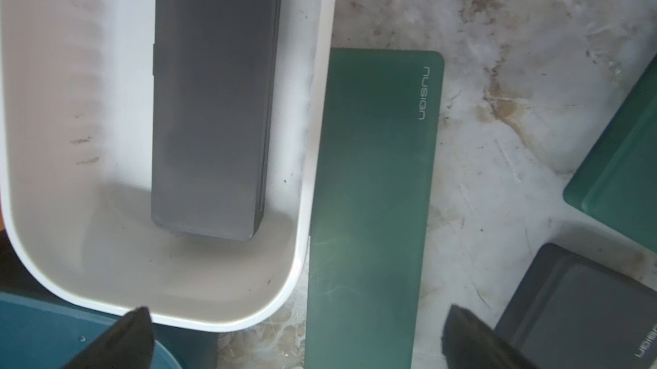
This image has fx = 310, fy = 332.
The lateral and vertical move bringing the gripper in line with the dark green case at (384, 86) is 46 mm right and 40 mm up.
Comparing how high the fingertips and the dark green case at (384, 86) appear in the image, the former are lower.
